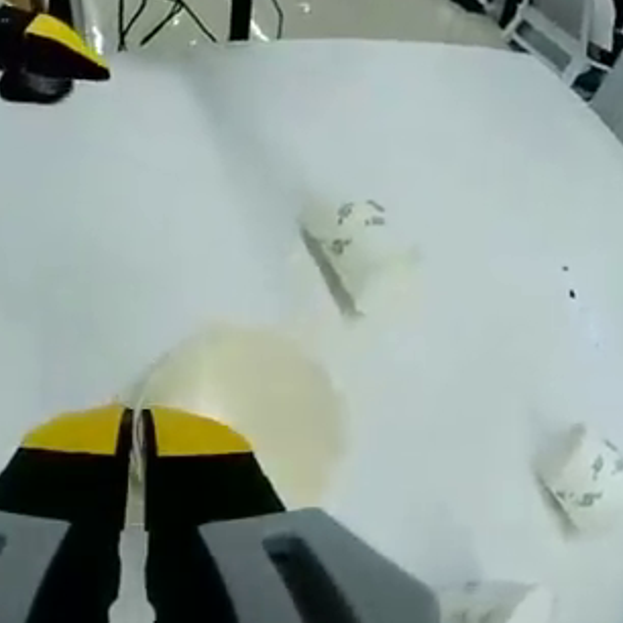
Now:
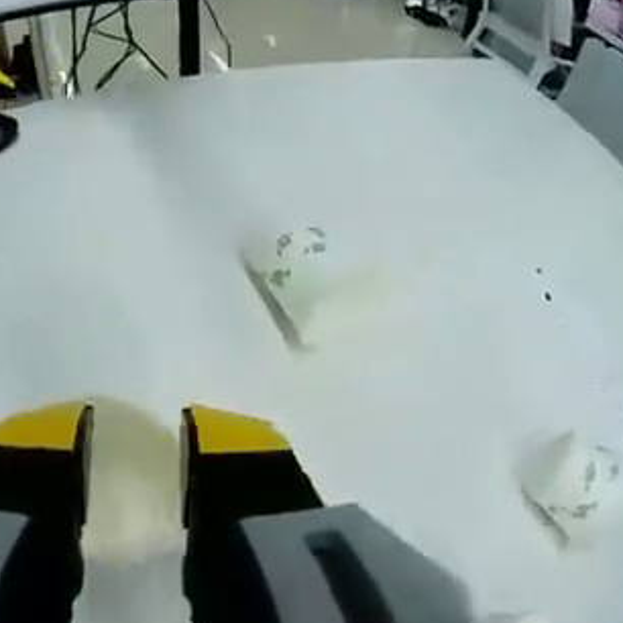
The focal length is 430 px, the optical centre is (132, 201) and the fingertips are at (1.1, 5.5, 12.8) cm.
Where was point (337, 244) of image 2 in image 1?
[391, 220]
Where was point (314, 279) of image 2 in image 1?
[369, 252]
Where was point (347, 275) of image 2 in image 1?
[395, 252]
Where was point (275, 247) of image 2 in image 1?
[336, 216]
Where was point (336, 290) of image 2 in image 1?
[387, 264]
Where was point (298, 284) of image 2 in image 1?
[355, 254]
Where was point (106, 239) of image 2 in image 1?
[166, 198]
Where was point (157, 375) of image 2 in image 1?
[216, 334]
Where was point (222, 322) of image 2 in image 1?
[279, 286]
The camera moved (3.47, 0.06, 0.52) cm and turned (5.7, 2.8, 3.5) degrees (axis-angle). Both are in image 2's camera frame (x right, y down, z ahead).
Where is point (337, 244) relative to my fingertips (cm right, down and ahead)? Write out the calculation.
In image 1: (391, 220)
Lens distortion: too large to triangulate
Depth ≈ 27.0 cm
Right of the camera ≈ 14.0 cm
Down from the camera ≈ 2.9 cm
Offset = (right, down, depth) - fingertips = (14.0, 2.9, 27.0) - (1.1, 5.5, 12.8) = (12.9, -2.6, 14.2) cm
Would closing now pinch that exact spot? no
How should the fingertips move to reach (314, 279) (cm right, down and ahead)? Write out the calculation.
In image 1: (369, 252)
Lens distortion: too large to triangulate
Depth ≈ 25.3 cm
Right of the camera ≈ 11.6 cm
Down from the camera ≈ 5.0 cm
Offset = (right, down, depth) - fingertips = (11.6, 5.0, 25.3) - (1.1, 5.5, 12.8) = (10.5, -0.5, 12.5) cm
Would closing now pinch that exact spot? no
